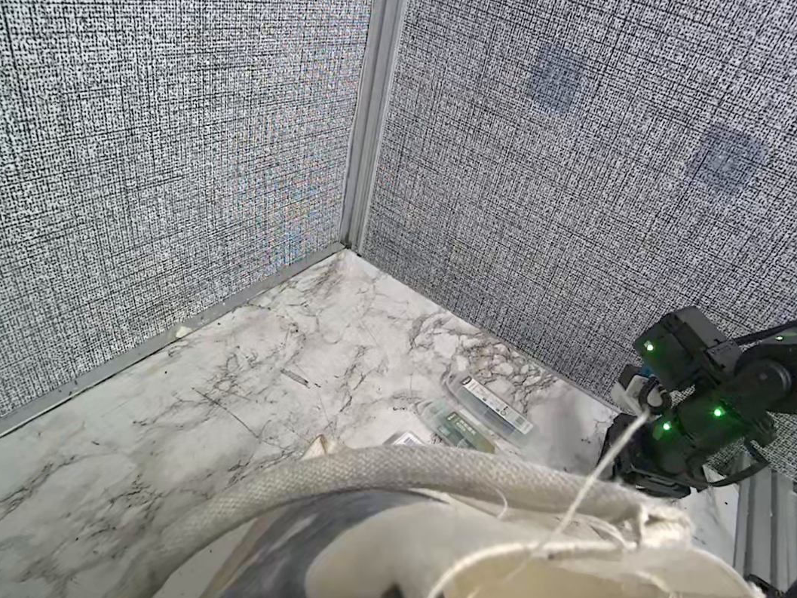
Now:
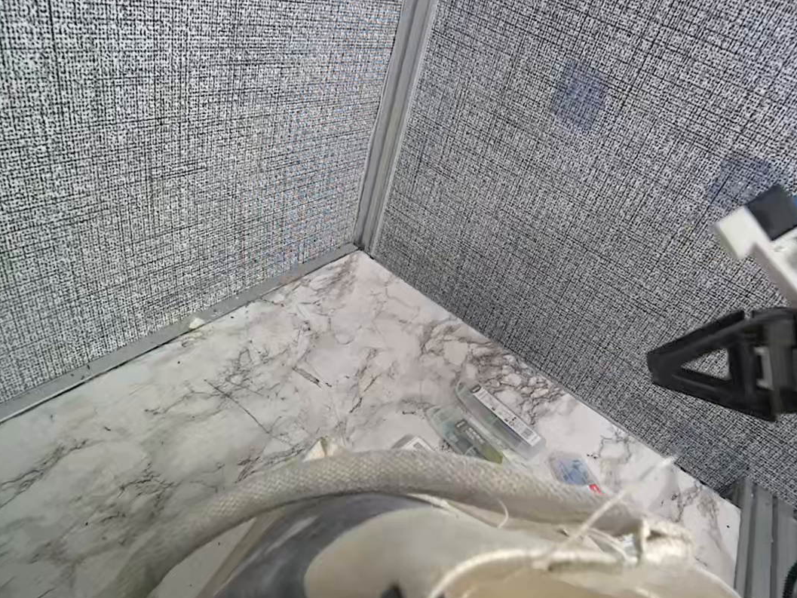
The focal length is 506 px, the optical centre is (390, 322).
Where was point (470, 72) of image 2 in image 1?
[445, 62]
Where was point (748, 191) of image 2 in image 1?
[729, 165]
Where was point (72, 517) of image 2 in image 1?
[62, 533]
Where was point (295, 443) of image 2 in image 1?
[286, 445]
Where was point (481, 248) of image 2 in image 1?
[467, 239]
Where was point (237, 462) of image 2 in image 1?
[227, 468]
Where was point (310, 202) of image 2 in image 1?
[292, 203]
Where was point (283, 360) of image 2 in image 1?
[271, 364]
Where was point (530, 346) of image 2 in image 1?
[522, 334]
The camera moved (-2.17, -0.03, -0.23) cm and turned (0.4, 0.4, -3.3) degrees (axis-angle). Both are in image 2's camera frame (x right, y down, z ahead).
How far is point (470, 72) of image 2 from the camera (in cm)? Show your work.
Same point in image 1: (445, 62)
Lens distortion: small, but non-square pixels can throw off triangulation
Depth ≈ 71.7 cm
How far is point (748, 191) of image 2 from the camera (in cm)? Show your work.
Same point in image 1: (729, 165)
Lens distortion: small, but non-square pixels can throw off triangulation
Depth ≈ 59.0 cm
